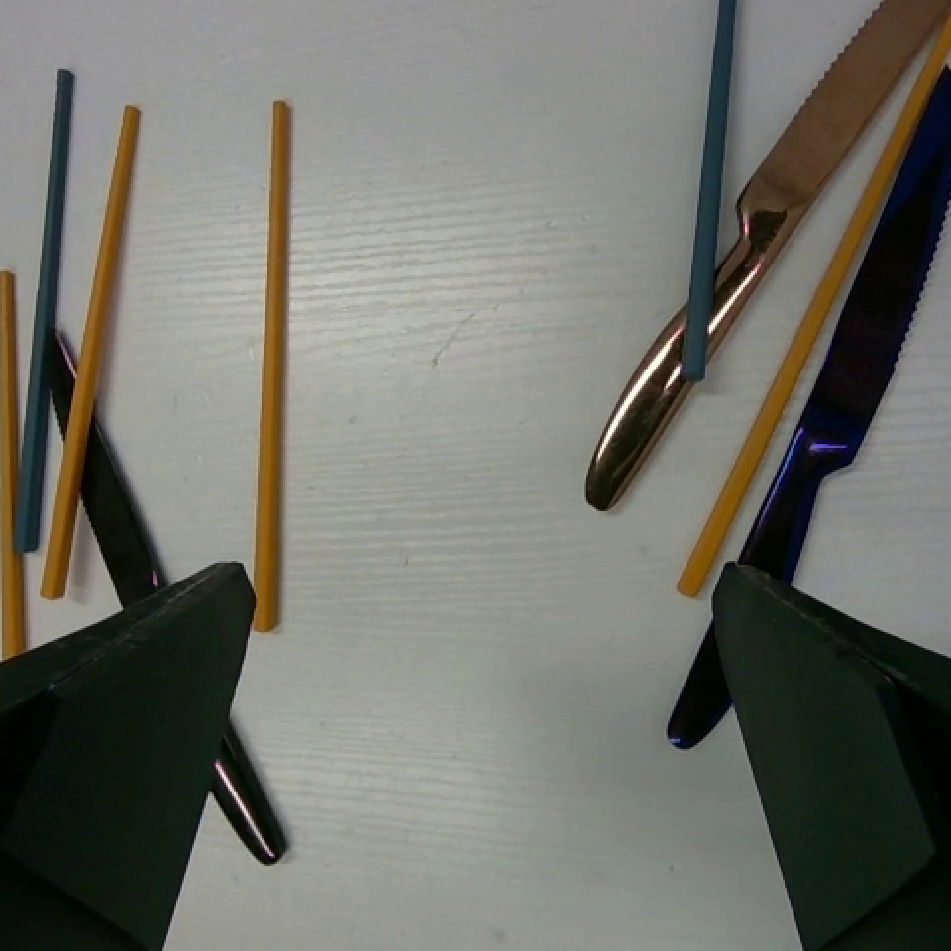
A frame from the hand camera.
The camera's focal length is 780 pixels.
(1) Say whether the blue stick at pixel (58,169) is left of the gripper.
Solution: Yes
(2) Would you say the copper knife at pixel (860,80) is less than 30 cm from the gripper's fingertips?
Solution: Yes
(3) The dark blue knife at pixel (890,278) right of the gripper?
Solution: Yes
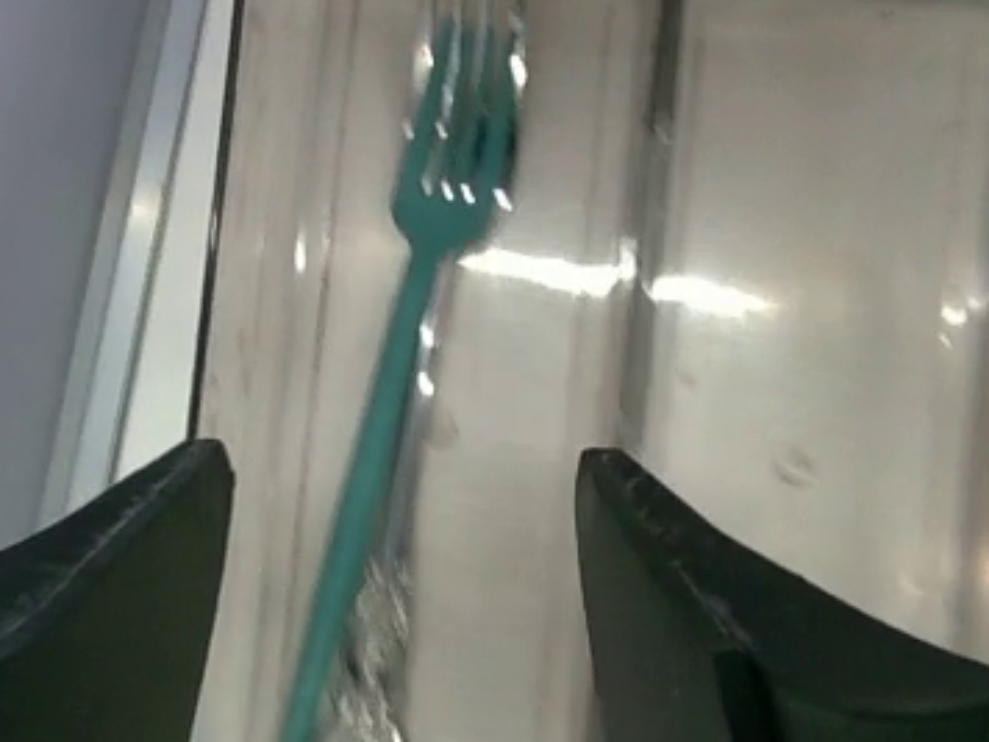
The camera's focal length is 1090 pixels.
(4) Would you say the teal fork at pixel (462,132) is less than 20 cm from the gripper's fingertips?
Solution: Yes
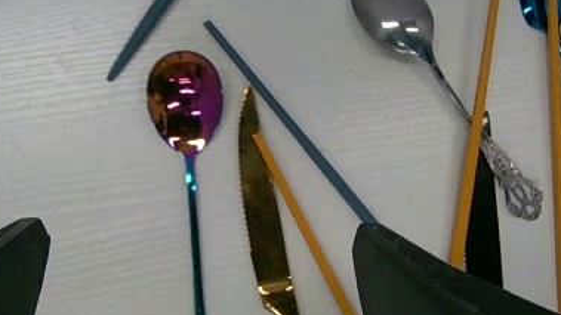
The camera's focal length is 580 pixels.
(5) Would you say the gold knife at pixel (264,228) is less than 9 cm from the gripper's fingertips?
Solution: No
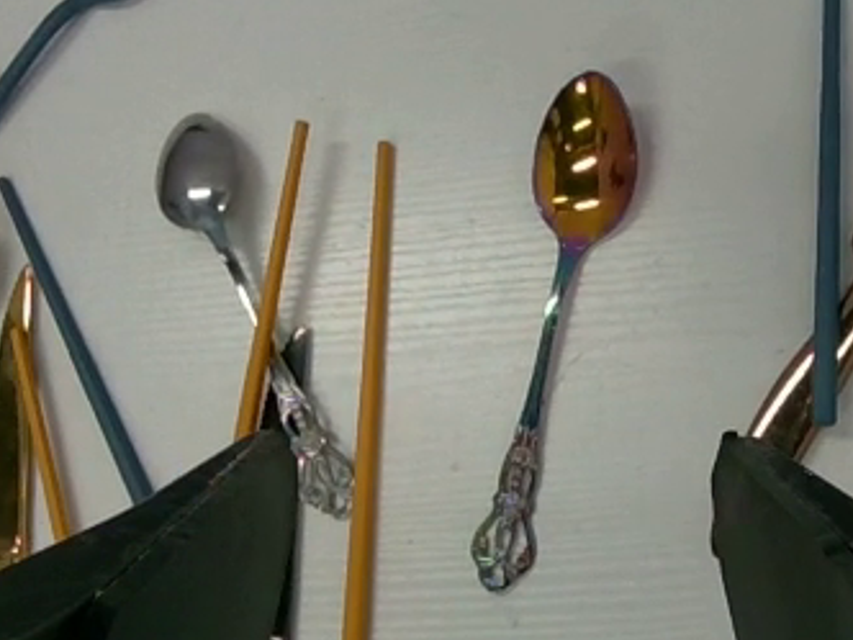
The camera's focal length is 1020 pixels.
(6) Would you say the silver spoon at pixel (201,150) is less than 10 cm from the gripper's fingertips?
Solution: No
